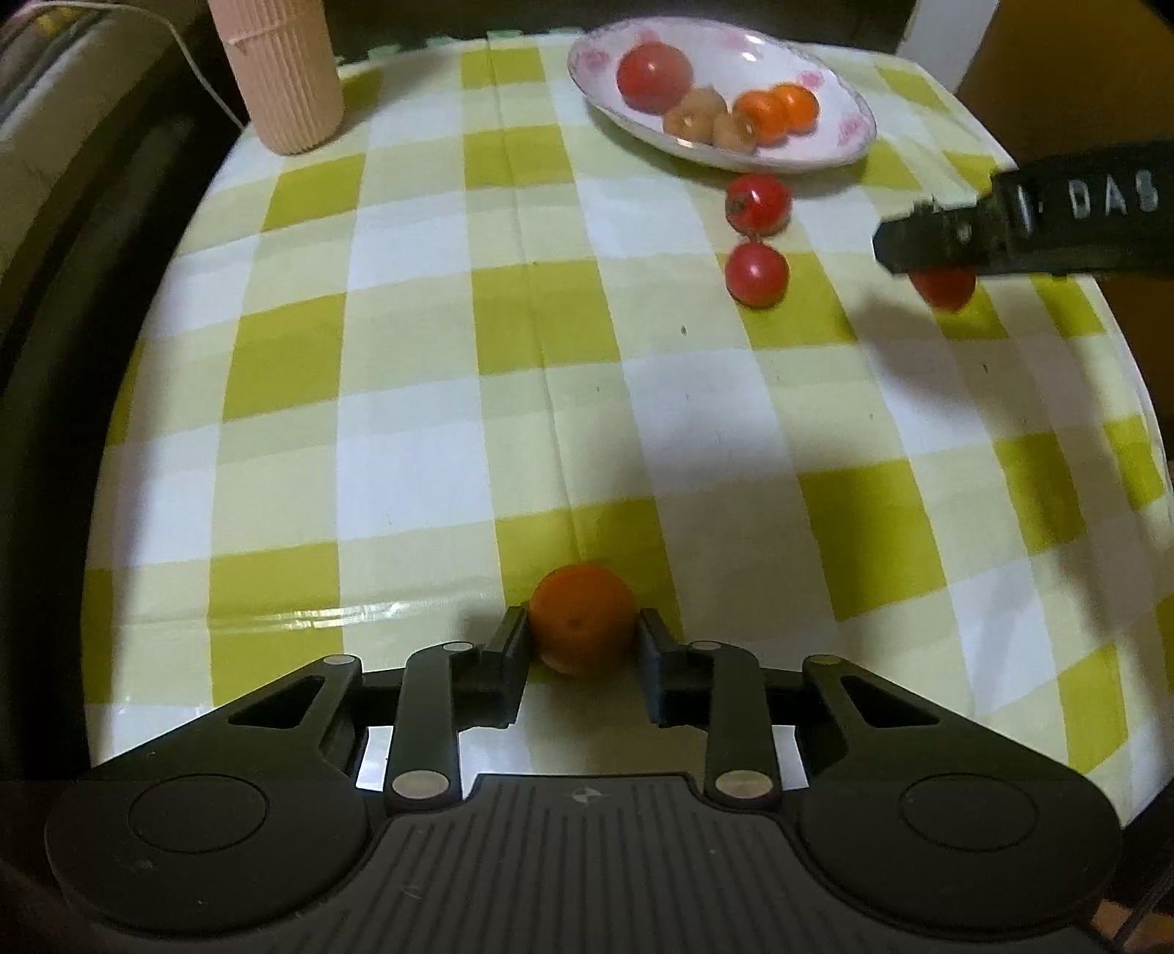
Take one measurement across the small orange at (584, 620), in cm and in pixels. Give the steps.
Actual size ~ 3.0 cm
Endpoints: (576, 564), (593, 675)
Size in the image = sqrt((593 - 576)**2 + (675 - 564)**2) = 112 px
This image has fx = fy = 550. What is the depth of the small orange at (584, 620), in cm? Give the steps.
Distance from the camera = focal length * actual size / size in the image = 550 * 3.0 / 112 = 14.7 cm
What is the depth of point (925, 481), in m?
0.196
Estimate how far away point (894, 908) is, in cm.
3.5
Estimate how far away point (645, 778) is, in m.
0.062
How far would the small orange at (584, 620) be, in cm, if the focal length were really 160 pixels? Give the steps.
Distance from the camera = focal length * actual size / size in the image = 160 * 3.0 / 112 = 4.3 cm
